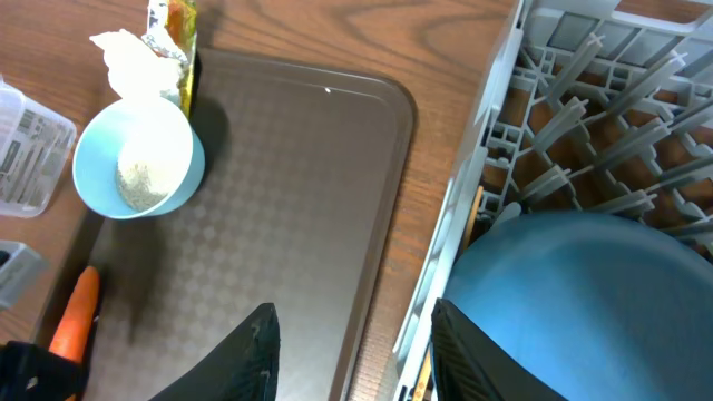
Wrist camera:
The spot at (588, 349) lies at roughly 20.2 cm from the camera.
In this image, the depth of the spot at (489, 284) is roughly 22.4 cm.
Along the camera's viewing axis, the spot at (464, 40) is 36.9 cm out.
